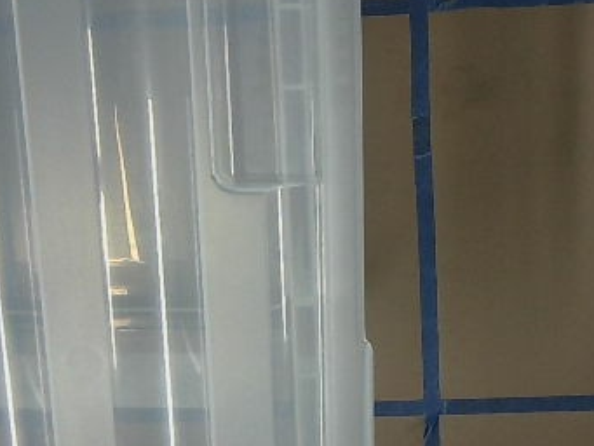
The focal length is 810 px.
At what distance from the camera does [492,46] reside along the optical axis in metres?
0.43

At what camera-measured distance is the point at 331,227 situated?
293 mm

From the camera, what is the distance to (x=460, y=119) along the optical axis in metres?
0.45

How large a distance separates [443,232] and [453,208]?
16mm

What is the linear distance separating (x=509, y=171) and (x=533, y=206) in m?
0.03

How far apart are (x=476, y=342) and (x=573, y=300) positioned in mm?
63

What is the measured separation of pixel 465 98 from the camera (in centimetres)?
44.4

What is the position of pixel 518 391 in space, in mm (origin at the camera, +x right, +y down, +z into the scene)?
(133, 102, 481)

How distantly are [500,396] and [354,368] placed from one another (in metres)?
0.20

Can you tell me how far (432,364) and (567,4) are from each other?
222 mm

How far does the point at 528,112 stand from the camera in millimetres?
441

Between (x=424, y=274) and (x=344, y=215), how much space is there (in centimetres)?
19.3

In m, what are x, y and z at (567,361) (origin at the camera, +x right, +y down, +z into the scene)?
(0.161, 0.083, 0.472)

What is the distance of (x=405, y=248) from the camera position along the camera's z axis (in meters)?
0.47

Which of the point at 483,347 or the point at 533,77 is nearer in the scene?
the point at 533,77

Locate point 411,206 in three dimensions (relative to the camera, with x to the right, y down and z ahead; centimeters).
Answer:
(6.6, -0.9, 46.3)

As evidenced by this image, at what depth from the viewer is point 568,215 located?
1.481ft

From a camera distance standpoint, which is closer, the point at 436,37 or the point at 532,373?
the point at 436,37

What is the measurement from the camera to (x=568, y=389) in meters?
0.48

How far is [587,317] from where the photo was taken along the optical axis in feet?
1.52
